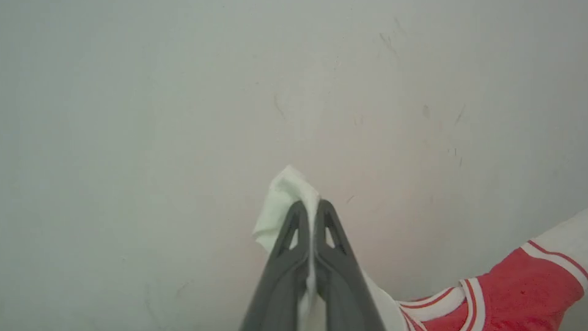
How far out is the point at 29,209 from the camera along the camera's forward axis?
0.292 m

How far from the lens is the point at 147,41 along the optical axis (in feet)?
0.900

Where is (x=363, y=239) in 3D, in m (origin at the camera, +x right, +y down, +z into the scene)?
(0.096, 0.103, 0.412)

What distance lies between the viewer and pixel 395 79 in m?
0.349

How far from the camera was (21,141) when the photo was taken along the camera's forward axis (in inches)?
10.74

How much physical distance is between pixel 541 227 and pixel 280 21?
593 mm

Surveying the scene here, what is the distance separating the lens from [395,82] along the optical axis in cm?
35.0

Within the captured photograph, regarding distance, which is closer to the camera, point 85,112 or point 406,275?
point 85,112

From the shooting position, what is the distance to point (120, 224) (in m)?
0.319

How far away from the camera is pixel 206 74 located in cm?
29.5

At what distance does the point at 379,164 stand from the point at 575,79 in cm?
37.0

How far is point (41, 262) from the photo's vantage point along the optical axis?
12.17 inches

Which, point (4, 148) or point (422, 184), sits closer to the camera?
point (4, 148)

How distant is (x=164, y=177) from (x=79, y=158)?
73mm

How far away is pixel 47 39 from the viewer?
0.255 metres

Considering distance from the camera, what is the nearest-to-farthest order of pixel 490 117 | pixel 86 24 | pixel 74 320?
pixel 86 24 → pixel 74 320 → pixel 490 117

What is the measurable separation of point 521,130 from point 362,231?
11.63 inches

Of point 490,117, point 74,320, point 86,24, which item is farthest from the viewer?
point 490,117

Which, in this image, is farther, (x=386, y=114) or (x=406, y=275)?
(x=406, y=275)

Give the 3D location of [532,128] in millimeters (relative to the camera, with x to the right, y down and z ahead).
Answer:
(372, -59, 436)

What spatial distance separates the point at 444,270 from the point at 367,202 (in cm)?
21.9

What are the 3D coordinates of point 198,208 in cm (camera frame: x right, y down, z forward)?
(-10.1, 4.7, 33.5)

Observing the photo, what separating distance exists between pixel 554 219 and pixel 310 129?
53.8 cm
